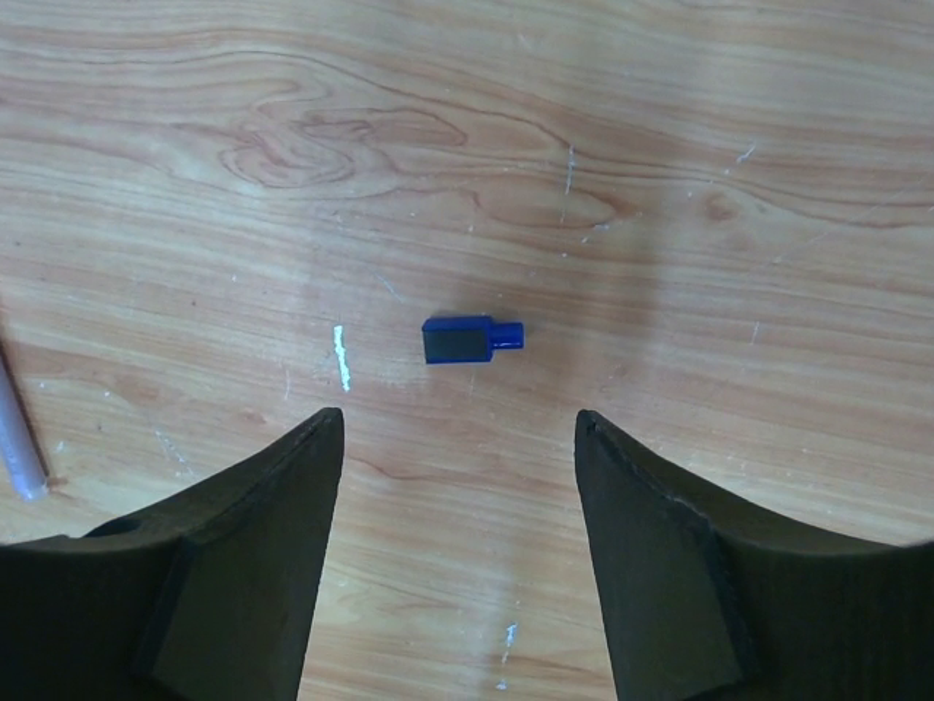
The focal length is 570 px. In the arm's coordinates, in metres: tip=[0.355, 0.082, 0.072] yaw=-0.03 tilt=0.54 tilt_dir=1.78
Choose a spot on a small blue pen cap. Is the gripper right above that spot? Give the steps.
Small blue pen cap: at (456, 339)
Where the gripper would land: (461, 362)
Error right in the image ≈ -0.002 m
Error up in the image ≈ 0.008 m
Image right, in the arm's axes = (cos(yaw), sin(yaw)) = (cos(-0.03), sin(-0.03)) = (1.000, -0.030)
Image up, in the arm's axes = (-sin(yaw), cos(yaw)) = (0.030, 1.000)
Move = error right · image right + error up · image up = -0.002 · (1.000, -0.030) + 0.008 · (0.030, 1.000) = (-0.002, 0.008) m
Target = tip + move = (0.355, 0.082) + (-0.002, 0.008) = (0.353, 0.090) m
Length of the move = √((-0.002)² + 0.008²) = 0.008 m
Lined up (within 0.02 m)? 0.008 < 0.02, so yes
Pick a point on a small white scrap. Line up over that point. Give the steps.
Small white scrap: at (339, 329)
Where the gripper would land: (461, 362)
Error right in the image ≈ -0.046 m
Error up in the image ≈ 0.006 m
Image right, in the arm's axes = (cos(yaw), sin(yaw)) = (cos(-0.03), sin(-0.03)) = (1.000, -0.030)
Image up, in the arm's axes = (-sin(yaw), cos(yaw)) = (0.030, 1.000)
Move = error right · image right + error up · image up = -0.046 · (1.000, -0.030) + 0.006 · (0.030, 1.000) = (-0.046, 0.007) m
Target = tip + move = (0.355, 0.082) + (-0.046, 0.007) = (0.309, 0.089) m
Length of the move = √((-0.046)² + 0.007²) = 0.047 m
Lined up to begin with (within 0.02 m)? 0.047 ≥ 0.02, so no
